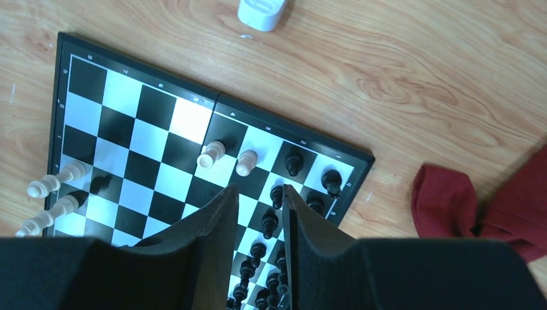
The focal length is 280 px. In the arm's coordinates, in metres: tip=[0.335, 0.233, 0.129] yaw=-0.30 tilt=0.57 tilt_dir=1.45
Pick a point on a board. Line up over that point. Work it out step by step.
Board: pixel (137, 119)
Spot straight below the gripper: (276, 143)
Gap right in the image ≈ -0.123 m
Gap up in the image ≈ 0.018 m
Image right, in the arm's axes = (cos(yaw), sin(yaw)) = (cos(-0.30), sin(-0.30)) = (0.955, -0.296)
Image up, in the arm's axes = (-sin(yaw), cos(yaw)) = (0.296, 0.955)
Move = gap right * image right + gap up * image up = -0.123 * (0.955, -0.296) + 0.018 * (0.296, 0.955) = (-0.112, 0.054) m
Target = tip + move = (0.335, 0.233) + (-0.112, 0.054) = (0.223, 0.287) m
Distance to move = sqrt((-0.112)^2 + 0.054^2) = 0.124 m
Lined up already (within 0.02 m)? 0.124 >= 0.02, so no
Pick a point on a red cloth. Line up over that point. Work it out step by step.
Red cloth: pixel (513, 223)
Spot straight below the gripper: (276, 143)
Gap right in the image ≈ 0.185 m
Gap up in the image ≈ -0.050 m
Image right, in the arm's axes = (cos(yaw), sin(yaw)) = (cos(-0.30), sin(-0.30)) = (0.955, -0.296)
Image up, in the arm's axes = (-sin(yaw), cos(yaw)) = (0.296, 0.955)
Move = gap right * image right + gap up * image up = 0.185 * (0.955, -0.296) + (-0.050) * (0.296, 0.955) = (0.162, -0.103) m
Target = tip + move = (0.335, 0.233) + (0.162, -0.103) = (0.497, 0.130) m
Distance to move = sqrt(0.162^2 + (-0.103)^2) = 0.192 m
Lined up already (within 0.02 m)? 0.192 >= 0.02, so no
